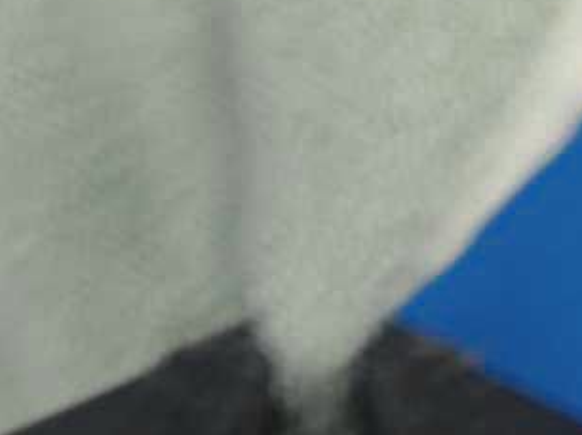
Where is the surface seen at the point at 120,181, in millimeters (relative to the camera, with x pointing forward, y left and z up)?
(164, 23, 5)

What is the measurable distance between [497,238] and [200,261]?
0.040m

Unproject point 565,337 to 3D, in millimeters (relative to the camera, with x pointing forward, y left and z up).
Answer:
(164, -38, -16)

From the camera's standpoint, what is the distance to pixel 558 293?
0.535ft

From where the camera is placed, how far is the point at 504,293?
165 millimetres

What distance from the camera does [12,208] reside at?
168 millimetres

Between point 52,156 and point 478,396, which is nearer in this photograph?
point 478,396

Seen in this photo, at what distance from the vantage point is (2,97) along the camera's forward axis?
16.5 centimetres

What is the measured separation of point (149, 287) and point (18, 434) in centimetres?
6.0

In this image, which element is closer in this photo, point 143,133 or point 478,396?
point 478,396

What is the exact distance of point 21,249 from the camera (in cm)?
16.9

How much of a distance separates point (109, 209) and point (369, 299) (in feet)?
0.153

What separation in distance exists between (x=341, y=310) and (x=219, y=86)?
0.128 ft

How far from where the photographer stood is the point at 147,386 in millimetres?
123

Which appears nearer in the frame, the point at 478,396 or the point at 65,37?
the point at 478,396

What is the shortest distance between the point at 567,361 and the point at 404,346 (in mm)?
36

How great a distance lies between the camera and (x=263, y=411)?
12.8cm

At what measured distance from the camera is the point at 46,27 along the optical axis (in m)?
0.161

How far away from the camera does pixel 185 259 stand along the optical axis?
6.48 inches

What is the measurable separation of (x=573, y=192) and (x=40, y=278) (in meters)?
0.074

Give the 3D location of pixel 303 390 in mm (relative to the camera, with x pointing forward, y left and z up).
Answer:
(137, -1, -20)
